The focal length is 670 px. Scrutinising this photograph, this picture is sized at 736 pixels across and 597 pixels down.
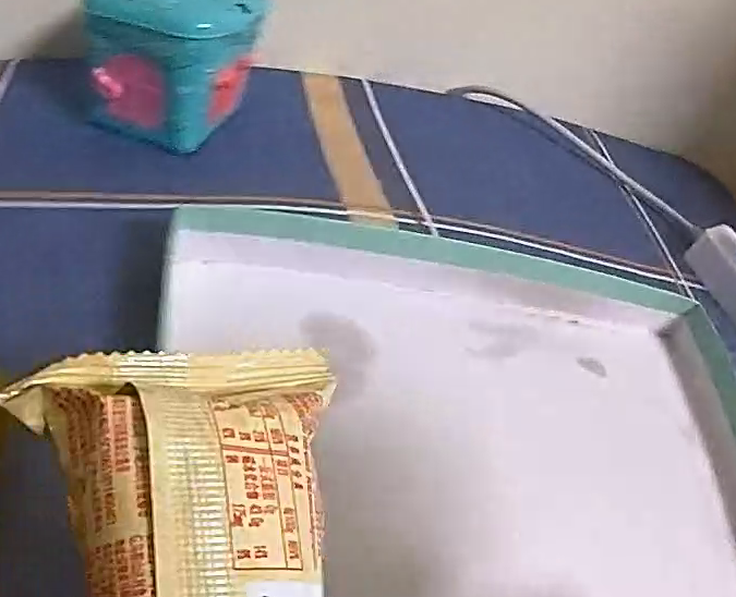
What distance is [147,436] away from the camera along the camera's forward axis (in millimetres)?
96

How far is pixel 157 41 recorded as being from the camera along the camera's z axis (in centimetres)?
29.6

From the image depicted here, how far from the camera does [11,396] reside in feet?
0.325

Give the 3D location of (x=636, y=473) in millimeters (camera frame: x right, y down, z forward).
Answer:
(133, 76, 299)

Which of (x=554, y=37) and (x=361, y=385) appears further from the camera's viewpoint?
(x=554, y=37)

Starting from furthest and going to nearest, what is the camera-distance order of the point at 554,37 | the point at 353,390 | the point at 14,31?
the point at 554,37
the point at 14,31
the point at 353,390

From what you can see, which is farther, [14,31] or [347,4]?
[347,4]

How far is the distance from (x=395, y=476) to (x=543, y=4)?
369 millimetres

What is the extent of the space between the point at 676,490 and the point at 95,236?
304 mm

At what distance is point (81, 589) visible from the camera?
7.31 inches

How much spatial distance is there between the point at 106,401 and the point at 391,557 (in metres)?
0.162

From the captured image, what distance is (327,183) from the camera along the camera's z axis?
0.360m

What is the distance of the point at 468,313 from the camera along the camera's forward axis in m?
0.326

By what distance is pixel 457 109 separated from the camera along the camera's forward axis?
0.469 meters

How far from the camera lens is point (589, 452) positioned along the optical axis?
296 millimetres

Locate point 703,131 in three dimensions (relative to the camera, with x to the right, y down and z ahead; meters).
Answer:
(0.320, -0.168, 0.562)

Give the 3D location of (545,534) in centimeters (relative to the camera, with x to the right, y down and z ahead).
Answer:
(7.7, 9.2, 25.9)

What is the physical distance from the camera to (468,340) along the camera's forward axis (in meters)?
0.314

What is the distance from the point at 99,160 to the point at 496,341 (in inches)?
8.59

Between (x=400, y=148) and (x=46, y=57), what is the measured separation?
0.233 m

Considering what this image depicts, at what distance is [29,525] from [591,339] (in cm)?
28.5

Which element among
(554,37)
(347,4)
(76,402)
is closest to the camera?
(76,402)

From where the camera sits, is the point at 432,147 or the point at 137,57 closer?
the point at 137,57
